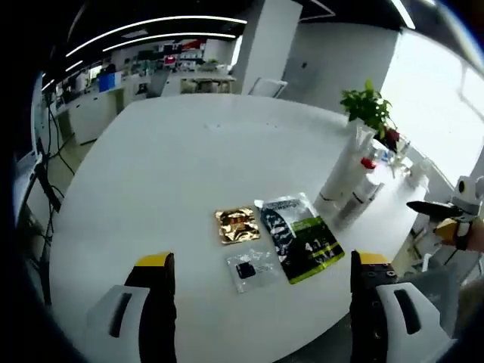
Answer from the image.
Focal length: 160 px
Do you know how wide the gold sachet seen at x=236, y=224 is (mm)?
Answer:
62 millimetres
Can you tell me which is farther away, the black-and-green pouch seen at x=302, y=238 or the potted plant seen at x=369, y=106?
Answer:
the potted plant
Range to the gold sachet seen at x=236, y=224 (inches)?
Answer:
10 inches
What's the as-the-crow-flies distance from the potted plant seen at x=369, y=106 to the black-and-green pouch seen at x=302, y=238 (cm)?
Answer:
91 centimetres
